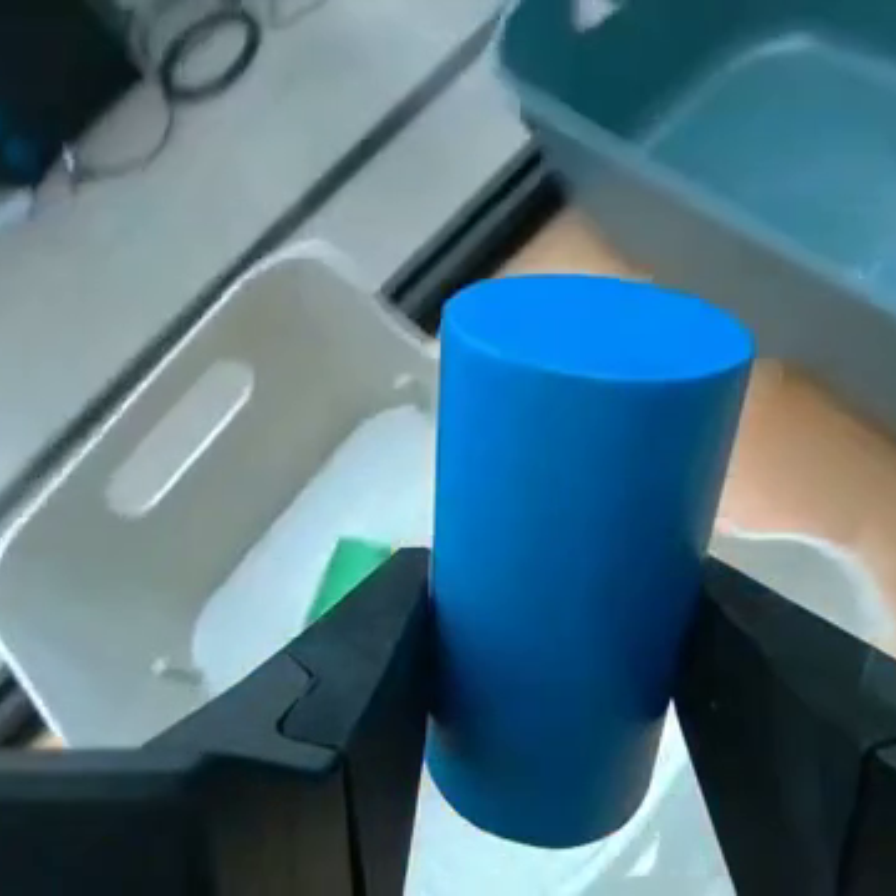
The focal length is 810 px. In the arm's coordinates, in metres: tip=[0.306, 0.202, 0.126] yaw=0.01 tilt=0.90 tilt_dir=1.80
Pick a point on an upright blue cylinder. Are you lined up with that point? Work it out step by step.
Upright blue cylinder: pixel (583, 561)
Spot straight below the gripper: (541, 597)
Gap right in the image ~ 0.010 m
Gap up in the image ~ -0.008 m, ignoring height (the point only appears above the landing spot because of the viewpoint)
Image right, in the arm's axes = (cos(yaw), sin(yaw)) = (cos(0.01), sin(0.01)) = (1.000, 0.010)
Image up, in the arm's axes = (-sin(yaw), cos(yaw)) = (-0.010, 1.000)
Move = gap right * image right + gap up * image up = 0.010 * (1.000, 0.010) + (-0.008) * (-0.010, 1.000) = (0.010, -0.008) m
New position = tip + move = (0.306, 0.202) + (0.010, -0.008) = (0.316, 0.194) m
Distance to move = sqrt(0.010**2 + (-0.008)**2) = 0.013 m
Lined up (within 0.02 m)? 0.013 < 0.02, so yes
